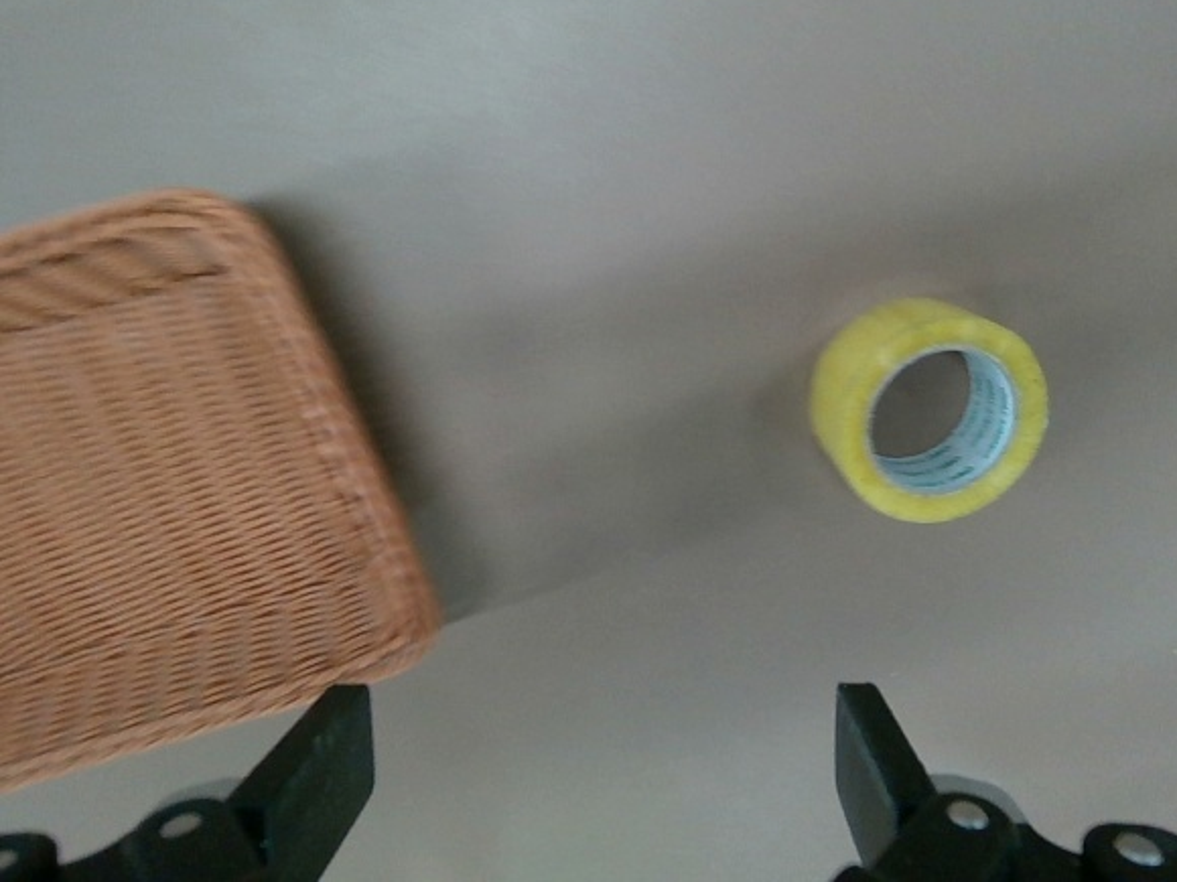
(1) width of the yellowish translucent roll?
(a) 41.5 centimeters (b) 21.2 centimeters (c) 10.9 centimeters
Solution: c
